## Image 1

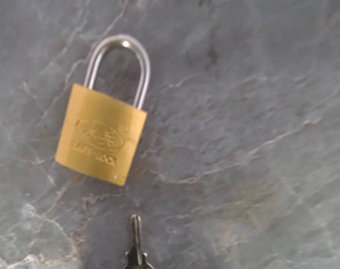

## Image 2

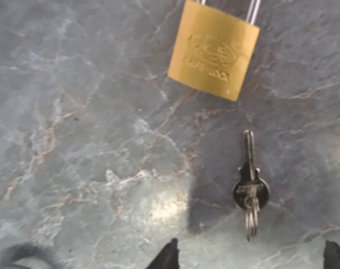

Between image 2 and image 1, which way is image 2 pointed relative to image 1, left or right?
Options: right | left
left
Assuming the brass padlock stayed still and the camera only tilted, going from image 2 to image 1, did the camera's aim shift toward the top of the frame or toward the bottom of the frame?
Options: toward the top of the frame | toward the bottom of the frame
toward the top of the frame
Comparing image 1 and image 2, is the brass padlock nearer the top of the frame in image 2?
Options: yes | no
yes
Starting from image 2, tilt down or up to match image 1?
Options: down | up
up
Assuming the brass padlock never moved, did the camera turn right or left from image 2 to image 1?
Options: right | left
right
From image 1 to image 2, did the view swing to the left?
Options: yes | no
yes
